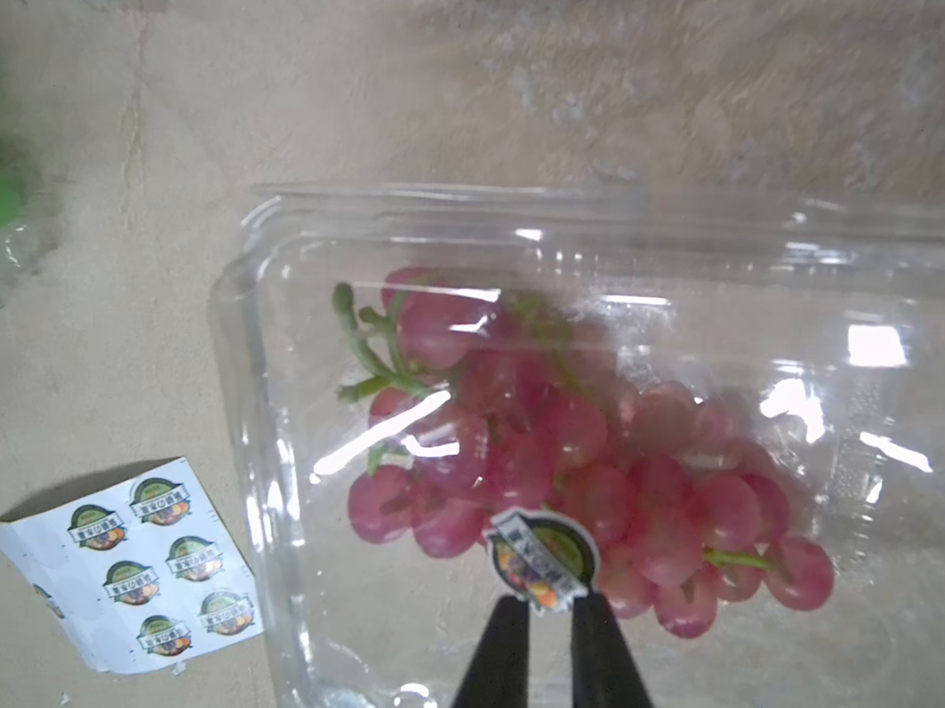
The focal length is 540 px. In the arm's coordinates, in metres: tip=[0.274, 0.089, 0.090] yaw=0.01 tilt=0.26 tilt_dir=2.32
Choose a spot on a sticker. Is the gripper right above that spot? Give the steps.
Sticker: pixel (543, 560)
Where the gripper would land: (563, 592)
Error right in the image ≈ -0.004 m
Error up in the image ≈ 0.007 m
Image right, in the arm's axes = (cos(yaw), sin(yaw)) = (cos(0.01), sin(0.01)) = (1.000, 0.010)
Image up, in the arm's axes = (-sin(yaw), cos(yaw)) = (-0.010, 1.000)
Move = error right × image right + error up × image up = -0.004 × (1.000, 0.010) + 0.007 × (-0.010, 1.000) = (-0.004, 0.007) m
Target = tip + move = (0.274, 0.089) + (-0.004, 0.007) = (0.270, 0.096) m
Length of the move = √((-0.004)² + 0.007²) = 0.008 m
Lined up (within 0.02 m)? 0.008 < 0.02, so yes
